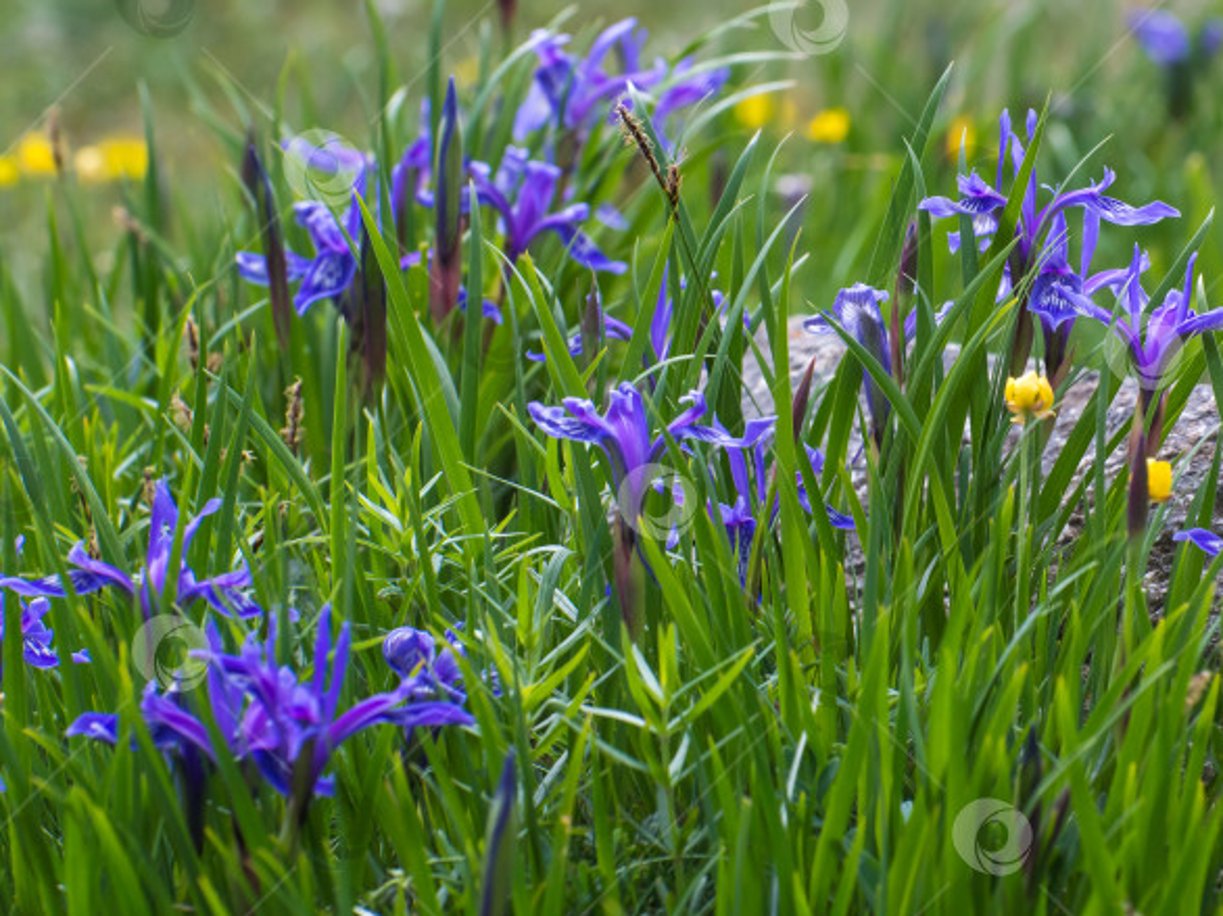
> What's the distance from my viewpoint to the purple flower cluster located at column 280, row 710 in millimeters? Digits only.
540
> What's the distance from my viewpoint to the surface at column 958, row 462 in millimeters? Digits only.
635
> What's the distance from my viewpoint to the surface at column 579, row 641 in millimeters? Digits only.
621
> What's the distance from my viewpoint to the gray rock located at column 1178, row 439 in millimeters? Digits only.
705
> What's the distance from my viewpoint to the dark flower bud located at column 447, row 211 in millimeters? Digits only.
712
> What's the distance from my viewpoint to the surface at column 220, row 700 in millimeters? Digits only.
542
